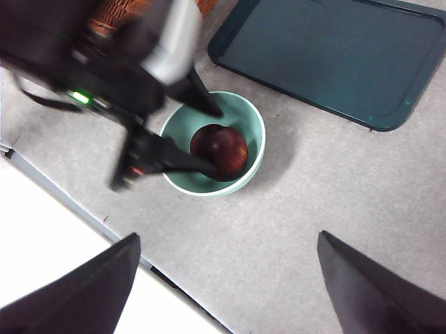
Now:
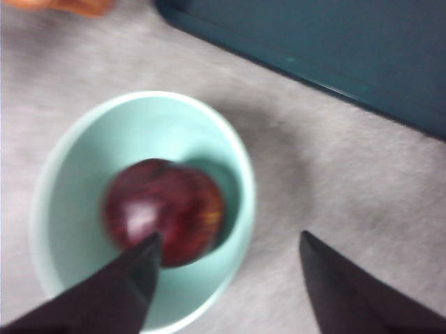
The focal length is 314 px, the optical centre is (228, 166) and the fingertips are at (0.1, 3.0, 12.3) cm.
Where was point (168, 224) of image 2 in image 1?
[224, 150]
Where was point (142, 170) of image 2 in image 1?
[209, 127]
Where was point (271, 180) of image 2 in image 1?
[273, 143]
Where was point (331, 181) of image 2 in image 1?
[303, 143]
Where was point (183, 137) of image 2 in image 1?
[225, 118]
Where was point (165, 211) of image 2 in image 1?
[222, 144]
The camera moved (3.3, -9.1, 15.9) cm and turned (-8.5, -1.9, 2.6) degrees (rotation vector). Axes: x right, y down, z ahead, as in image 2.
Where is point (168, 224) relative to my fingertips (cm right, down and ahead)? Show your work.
In image 1: (224, 150)
Lens distortion: small
With the camera's turn undone = (224, 150) rotated by (8.5, 1.9, -2.6) degrees = (233, 103)
Shift in y = 103 - 224 = -121 px
Pixels from centre = 103 - 166 = -63 px
Depth = (focal length × move down - pixels from centre × move ahead) / shift = (314 × (-9.1) - (-63) × 15.9) / (-121) = (-2857.4 - (-1001.7)) / (-121) = -1855.7 / (-121) = 15.3 cm
Right of the camera = (x - centre x) × depth / focal length = (168 - 228) × 15.3 / 314 = -2.9 cm
Down from the camera = (y - centre y) × depth / focal length = (224 - 166) × 15.3 / 314 = 2.8 cm
From the fingertips = (right, down, depth) - fingertips = (-2.9, 2.8, 15.3) - (0.1, 3.0, 12.3) = (-3.0, -0.2, 3.0) cm
Between the fingers? no
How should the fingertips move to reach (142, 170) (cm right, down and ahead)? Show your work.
In image 1: (209, 127)
Lens distortion: small
With the camera's turn undone = (209, 127) rotated by (8.5, 1.9, -2.6) degrees = (216, 79)
Shift in y = 79 - 170 = -91 px
Pixels from centre = 79 - 166 = -87 px
Depth = (focal length × move down - pixels from centre × move ahead) / shift = (314 × (-9.1) - (-87) × 15.9) / (-91) = (-2857.4 - (-1383.3)) / (-91) = -1474.1 / (-91) = 16.2 cm
Right of the camera = (x - centre x) × depth / focal length = (142 - 228) × 16.2 / 314 = -4.4 cm
Down from the camera = (y - centre y) × depth / focal length = (170 - 166) × 16.2 / 314 = 0.2 cm
From the fingertips = (right, down, depth) - fingertips = (-4.4, 0.2, 16.2) - (0.1, 3.0, 12.3) = (-4.5, -2.8, 3.9) cm
Between the fingers? no
